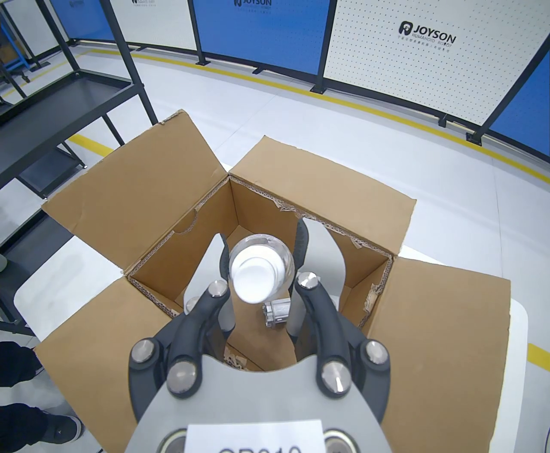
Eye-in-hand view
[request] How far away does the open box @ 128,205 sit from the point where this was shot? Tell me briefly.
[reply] That's 0.27 m.
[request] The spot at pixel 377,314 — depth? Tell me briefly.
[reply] I'd say 0.25 m.
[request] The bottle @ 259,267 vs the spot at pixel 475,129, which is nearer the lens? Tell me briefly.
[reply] The bottle @ 259,267 is the nearer one.
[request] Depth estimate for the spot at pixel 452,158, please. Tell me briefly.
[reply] Close to 1.57 m.
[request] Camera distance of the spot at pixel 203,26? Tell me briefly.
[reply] 2.10 m.
